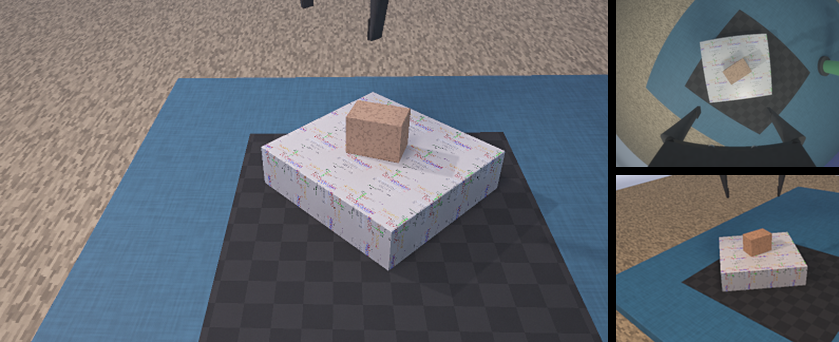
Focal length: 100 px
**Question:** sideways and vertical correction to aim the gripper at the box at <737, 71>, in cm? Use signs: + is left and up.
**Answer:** -0.9, 4.6

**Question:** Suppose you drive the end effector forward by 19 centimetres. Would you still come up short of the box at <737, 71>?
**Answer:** nope

